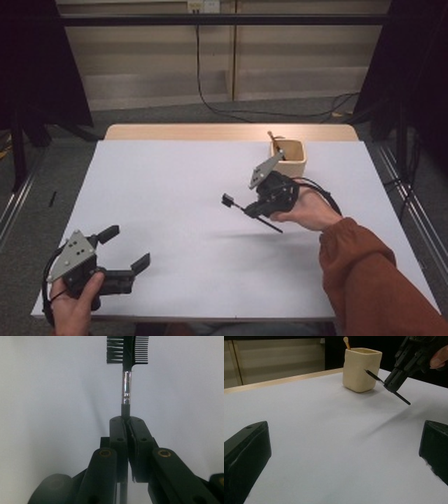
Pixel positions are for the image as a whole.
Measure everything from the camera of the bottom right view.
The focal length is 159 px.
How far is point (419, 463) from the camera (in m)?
0.24
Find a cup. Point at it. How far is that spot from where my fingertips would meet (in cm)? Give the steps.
Where the fingertips would meet: at (342, 427), depth: about 11.4 cm
Cup: at (360, 369), depth: about 42.2 cm
Ahead = object depth - fingertip depth = 42.2 - 11.4 = 30.8 cm
Right of the fingertips: about 7.4 cm
Down from the fingertips: about -13.2 cm
Distance = sqrt(ahead^2 + right^2 + down^2) = sqrt(30.8^2 + 7.4^2 + (-13.2)^2) = 34.3 cm
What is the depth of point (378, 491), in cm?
20.0
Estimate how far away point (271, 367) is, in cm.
155.3
